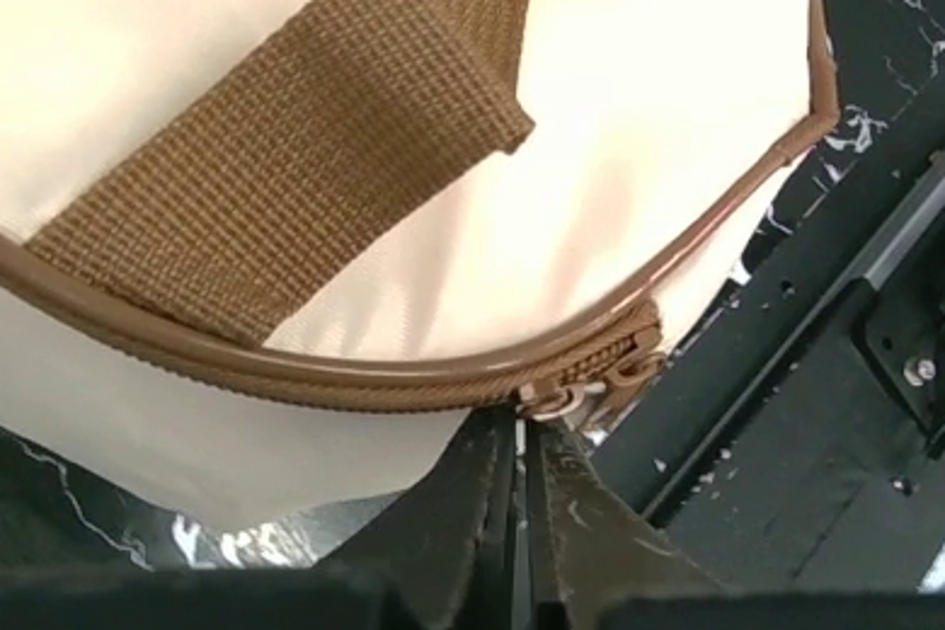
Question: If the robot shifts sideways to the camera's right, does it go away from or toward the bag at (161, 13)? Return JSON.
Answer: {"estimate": "away from"}

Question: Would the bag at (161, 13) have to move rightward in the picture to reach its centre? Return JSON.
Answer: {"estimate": "yes"}

